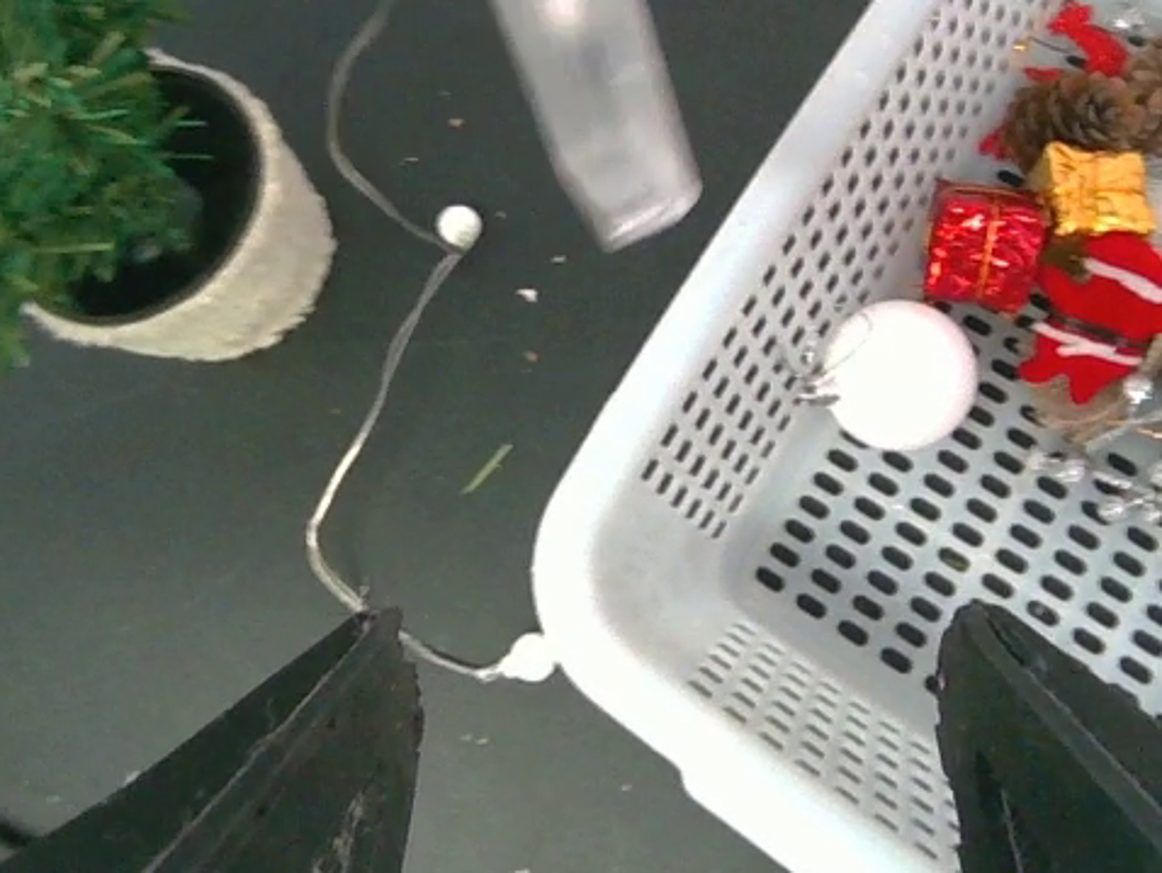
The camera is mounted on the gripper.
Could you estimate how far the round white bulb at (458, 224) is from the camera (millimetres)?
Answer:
Somewhere near 376 mm.
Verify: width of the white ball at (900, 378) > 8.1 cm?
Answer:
no
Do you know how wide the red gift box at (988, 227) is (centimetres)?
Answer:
3.5 cm
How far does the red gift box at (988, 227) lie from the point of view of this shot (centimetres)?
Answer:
Roughly 30.4 cm.
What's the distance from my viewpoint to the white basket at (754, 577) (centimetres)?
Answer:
32.1 cm or so.
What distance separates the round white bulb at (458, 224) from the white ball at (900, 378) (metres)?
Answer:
0.184 m or so.
